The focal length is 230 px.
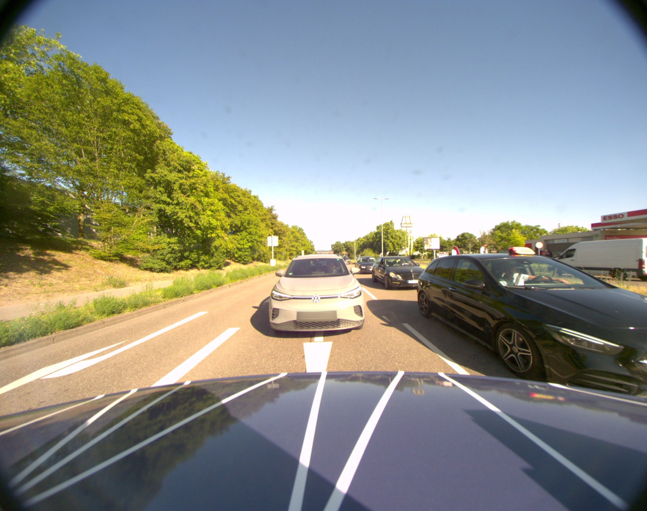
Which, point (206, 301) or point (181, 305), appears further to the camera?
point (206, 301)

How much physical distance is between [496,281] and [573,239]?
51219 mm

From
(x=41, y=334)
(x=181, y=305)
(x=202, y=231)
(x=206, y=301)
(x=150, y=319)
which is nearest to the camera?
(x=41, y=334)

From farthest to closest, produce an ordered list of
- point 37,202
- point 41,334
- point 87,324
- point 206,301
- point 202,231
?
point 202,231 > point 37,202 > point 206,301 > point 87,324 > point 41,334

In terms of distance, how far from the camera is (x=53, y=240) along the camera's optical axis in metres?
10.9

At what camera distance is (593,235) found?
34.5 meters

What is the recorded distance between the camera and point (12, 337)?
12.9ft

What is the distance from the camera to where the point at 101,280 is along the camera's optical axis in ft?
36.3

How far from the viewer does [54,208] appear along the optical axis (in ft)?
34.3

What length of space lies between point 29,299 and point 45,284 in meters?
1.74

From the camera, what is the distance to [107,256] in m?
13.1

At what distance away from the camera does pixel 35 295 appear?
807 cm

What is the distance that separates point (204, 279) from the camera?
11314mm

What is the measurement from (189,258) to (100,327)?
12719mm

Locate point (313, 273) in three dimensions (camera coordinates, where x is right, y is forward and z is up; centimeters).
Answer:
(-25, 526, -35)

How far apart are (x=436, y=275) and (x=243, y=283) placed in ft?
41.6

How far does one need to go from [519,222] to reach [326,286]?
84292 mm

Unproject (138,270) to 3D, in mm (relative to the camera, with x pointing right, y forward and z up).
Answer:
(-11500, 14028, -760)

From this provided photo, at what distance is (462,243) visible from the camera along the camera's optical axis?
6374 cm

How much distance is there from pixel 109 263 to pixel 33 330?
434 inches

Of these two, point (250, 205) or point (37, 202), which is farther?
point (250, 205)

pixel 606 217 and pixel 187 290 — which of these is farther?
pixel 606 217

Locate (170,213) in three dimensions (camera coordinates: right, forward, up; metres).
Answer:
(-9.21, 13.56, 2.64)
